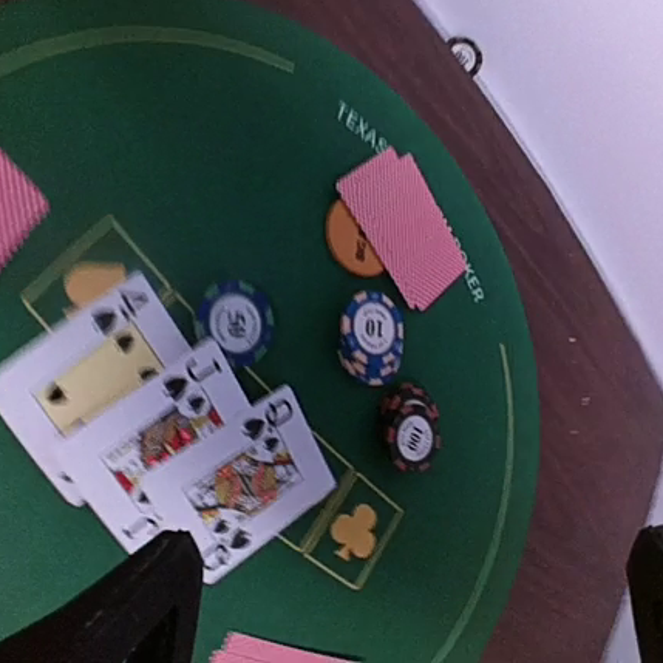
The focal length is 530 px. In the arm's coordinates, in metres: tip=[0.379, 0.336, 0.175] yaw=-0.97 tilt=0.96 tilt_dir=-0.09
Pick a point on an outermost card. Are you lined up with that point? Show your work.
Outermost card: at (116, 345)
Spot straight below the gripper: (179, 487)
Error right in the image ~ -0.031 m
Error up in the image ~ 0.061 m
Image right, in the arm's axes = (cos(yaw), sin(yaw)) = (cos(-0.97), sin(-0.97)) = (0.565, -0.825)
Image up, in the arm's axes = (-sin(yaw), cos(yaw)) = (0.825, 0.565)
Move = error right * image right + error up * image up = -0.031 * (0.565, -0.825) + 0.061 * (0.825, 0.565) = (0.033, 0.060) m
Target = tip + move = (0.379, 0.336) + (0.033, 0.060) = (0.412, 0.396) m
Length of the move = sqrt(0.033**2 + 0.060**2) = 0.068 m
Lined up (within 0.02 m)? 0.068 >= 0.02, so no
